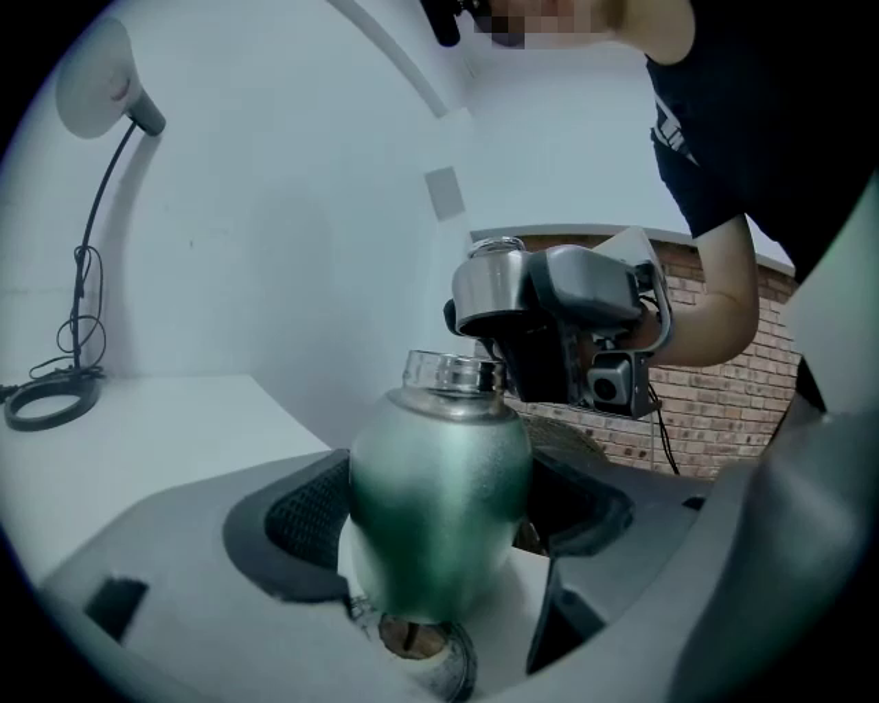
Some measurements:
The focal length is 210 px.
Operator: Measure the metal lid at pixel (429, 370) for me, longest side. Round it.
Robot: 4 cm.
